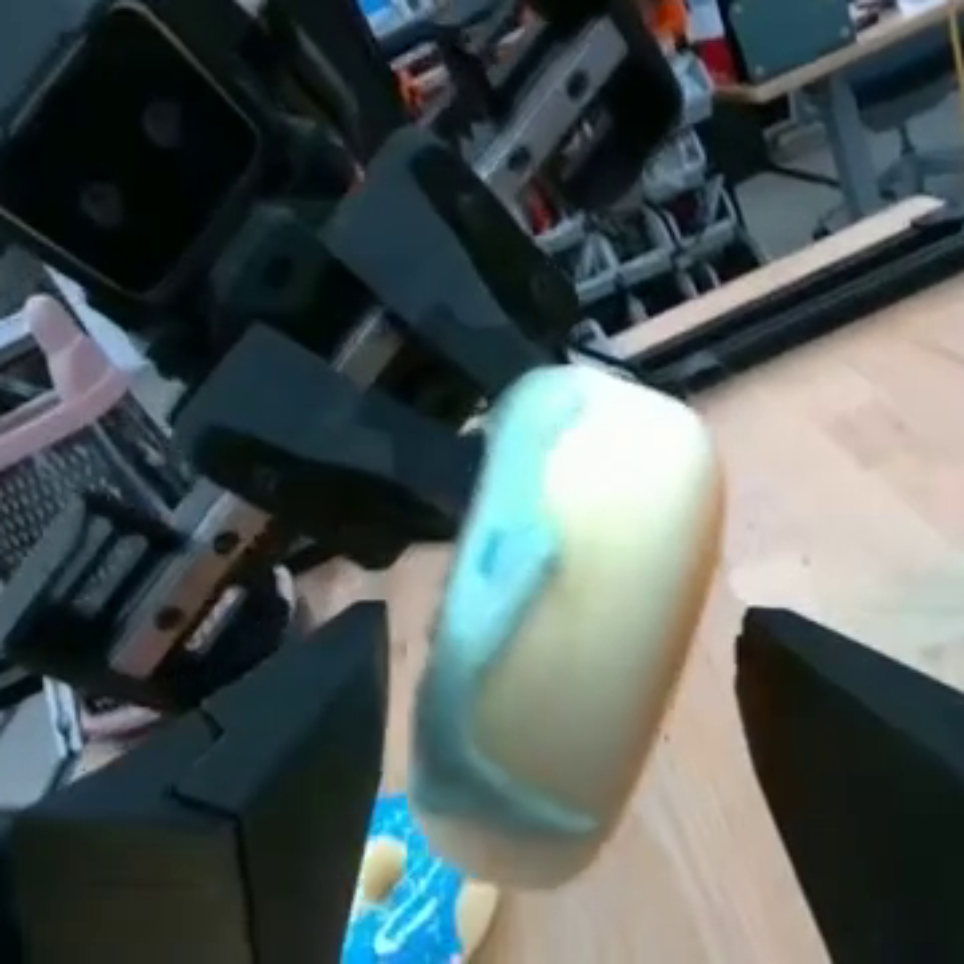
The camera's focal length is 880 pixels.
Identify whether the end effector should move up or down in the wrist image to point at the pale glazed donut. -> Looks like up.
